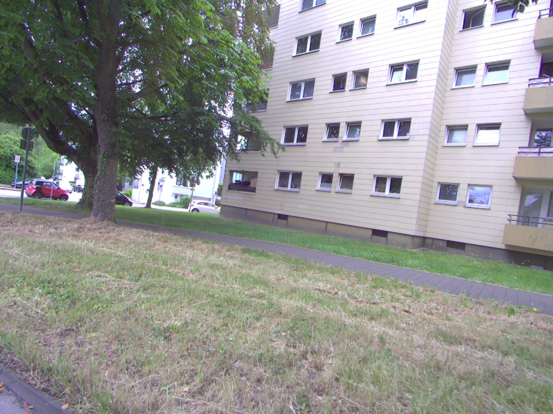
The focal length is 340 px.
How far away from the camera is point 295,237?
15.6 m

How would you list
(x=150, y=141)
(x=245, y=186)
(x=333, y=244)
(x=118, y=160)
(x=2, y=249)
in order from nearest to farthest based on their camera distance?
(x=2, y=249)
(x=118, y=160)
(x=333, y=244)
(x=150, y=141)
(x=245, y=186)

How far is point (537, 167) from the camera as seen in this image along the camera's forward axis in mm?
13526

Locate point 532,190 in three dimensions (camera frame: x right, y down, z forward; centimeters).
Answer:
(1092, -66, 1494)

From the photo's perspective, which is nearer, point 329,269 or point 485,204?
point 329,269

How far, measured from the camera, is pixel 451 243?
16120mm

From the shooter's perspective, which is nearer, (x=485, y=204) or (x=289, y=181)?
(x=485, y=204)

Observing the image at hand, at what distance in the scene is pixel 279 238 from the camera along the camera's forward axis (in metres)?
13.4

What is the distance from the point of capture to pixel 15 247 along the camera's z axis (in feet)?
18.3

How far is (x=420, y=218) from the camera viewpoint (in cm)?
1574

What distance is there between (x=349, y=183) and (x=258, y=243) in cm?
835

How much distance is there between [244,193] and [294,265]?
15.8 metres

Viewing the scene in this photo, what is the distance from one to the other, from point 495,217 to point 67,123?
2144cm

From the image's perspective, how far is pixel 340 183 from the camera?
18.5m

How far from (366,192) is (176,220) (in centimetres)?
962

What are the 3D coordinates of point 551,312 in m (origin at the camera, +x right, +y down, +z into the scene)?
(4.89, 1.82, 6.17)

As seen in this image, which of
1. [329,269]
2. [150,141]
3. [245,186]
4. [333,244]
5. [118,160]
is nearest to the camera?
[329,269]

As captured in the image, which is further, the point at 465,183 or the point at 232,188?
the point at 232,188

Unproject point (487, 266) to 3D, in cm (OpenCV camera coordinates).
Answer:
(759, 207, 1244)

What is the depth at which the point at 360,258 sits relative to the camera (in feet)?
35.0

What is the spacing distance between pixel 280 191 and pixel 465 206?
386 inches

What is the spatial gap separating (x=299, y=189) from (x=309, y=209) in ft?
4.77

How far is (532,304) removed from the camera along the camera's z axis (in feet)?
22.0
